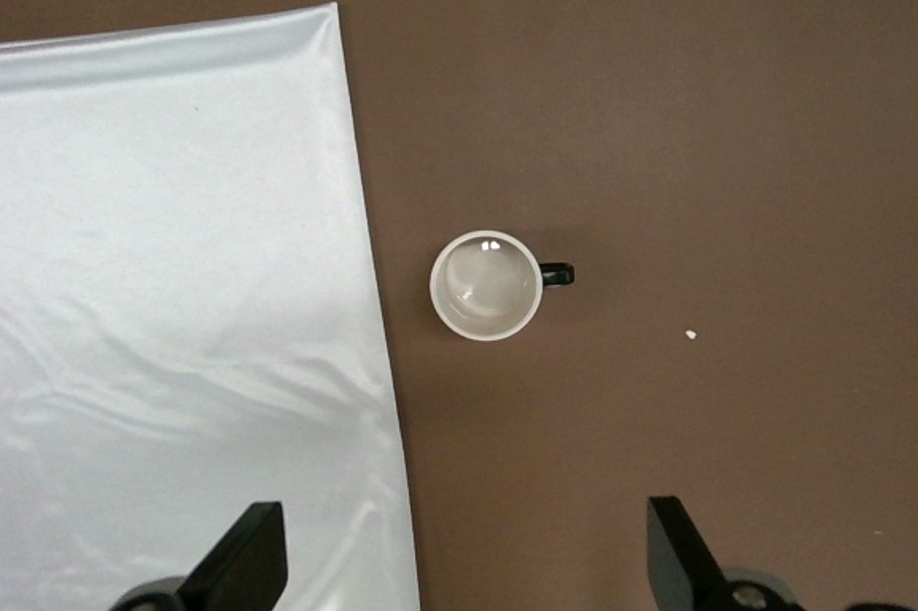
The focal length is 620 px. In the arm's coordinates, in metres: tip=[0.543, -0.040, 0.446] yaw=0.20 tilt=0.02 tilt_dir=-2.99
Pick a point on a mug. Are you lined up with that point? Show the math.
Mug: pixel (489, 285)
Where the gripper would land: (502, 292)
Error right in the image: about -0.013 m
Error up in the image: about 0.007 m
Image right, in the arm's axes = (cos(yaw), sin(yaw)) = (cos(0.20), sin(0.20)) = (0.980, 0.199)
Image up, in the arm's axes = (-sin(yaw), cos(yaw)) = (-0.199, 0.980)
Move = error right * image right + error up * image up = -0.013 * (0.980, 0.199) + 0.007 * (-0.199, 0.980) = (-0.014, 0.004) m
Target = tip + move = (0.543, -0.040) + (-0.014, 0.004) = (0.529, -0.036) m
Distance to move = sqrt((-0.014)^2 + 0.004^2) = 0.015 m
Lined up (within 0.02 m)? 0.015 < 0.02, so yes
